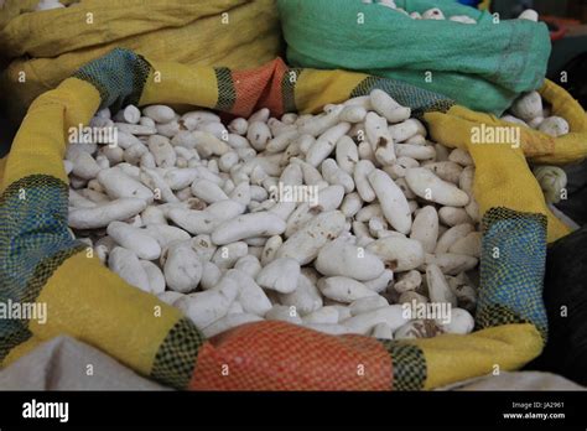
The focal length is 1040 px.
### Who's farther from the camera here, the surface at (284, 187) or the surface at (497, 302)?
The surface at (284, 187) lies farther out.

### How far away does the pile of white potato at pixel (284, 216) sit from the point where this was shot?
120 centimetres.

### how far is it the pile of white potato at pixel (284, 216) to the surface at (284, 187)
It comes to 5 centimetres.

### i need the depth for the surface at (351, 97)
It's 141 centimetres away.

